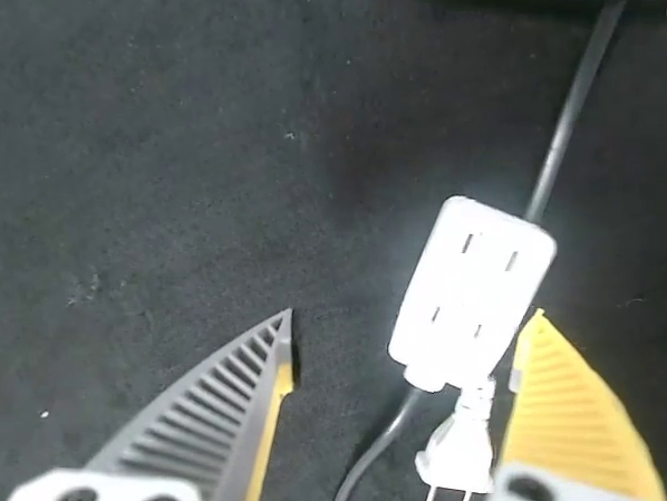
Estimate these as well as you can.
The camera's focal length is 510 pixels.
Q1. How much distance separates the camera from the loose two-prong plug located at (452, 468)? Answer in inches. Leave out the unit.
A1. 6.6

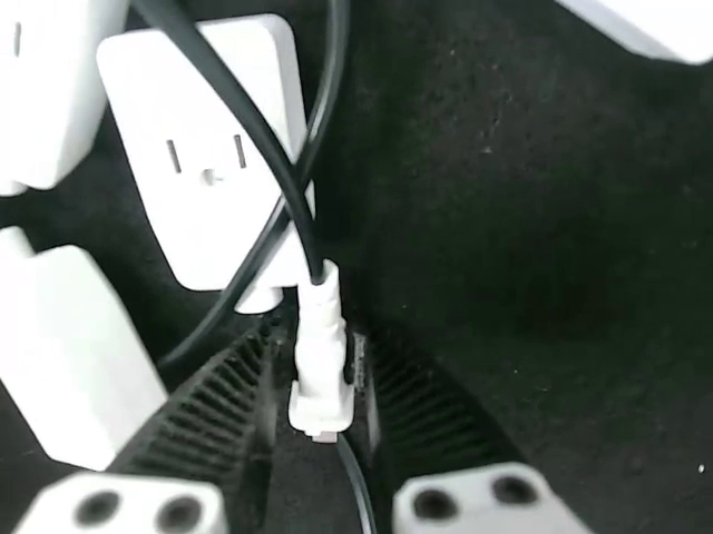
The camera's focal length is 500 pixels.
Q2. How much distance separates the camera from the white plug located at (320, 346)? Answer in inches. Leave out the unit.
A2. 4.4

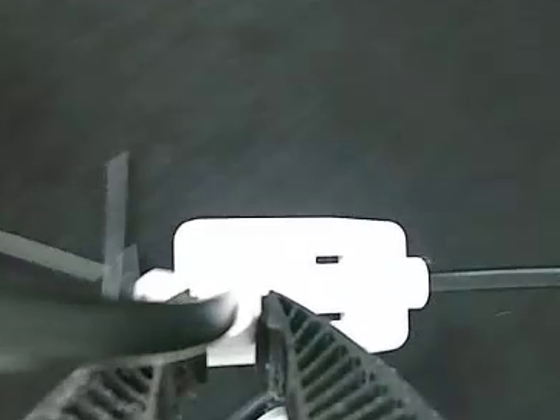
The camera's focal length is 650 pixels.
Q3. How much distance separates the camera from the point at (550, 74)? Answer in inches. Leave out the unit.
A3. 10.3

